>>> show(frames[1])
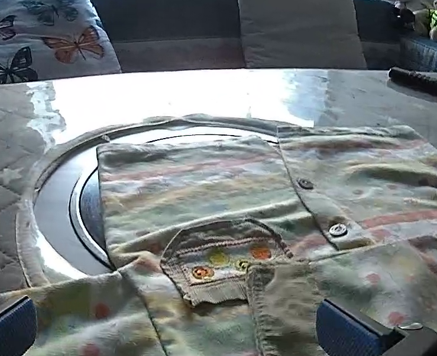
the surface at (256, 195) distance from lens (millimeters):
352
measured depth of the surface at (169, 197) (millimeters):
341
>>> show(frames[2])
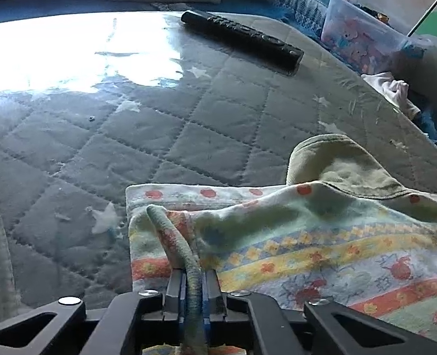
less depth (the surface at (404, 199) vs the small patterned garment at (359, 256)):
small patterned garment at (359, 256)
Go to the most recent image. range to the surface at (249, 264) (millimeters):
187
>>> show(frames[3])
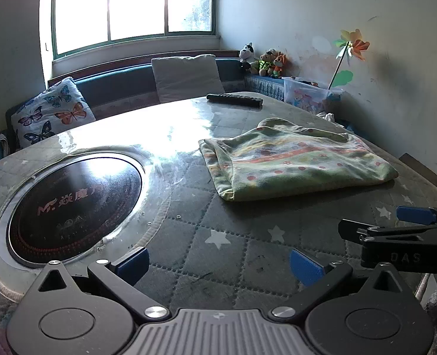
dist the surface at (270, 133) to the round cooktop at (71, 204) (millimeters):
332
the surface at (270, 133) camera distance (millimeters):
366
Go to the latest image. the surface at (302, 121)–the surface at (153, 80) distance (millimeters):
1618
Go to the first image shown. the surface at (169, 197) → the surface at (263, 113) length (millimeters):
213
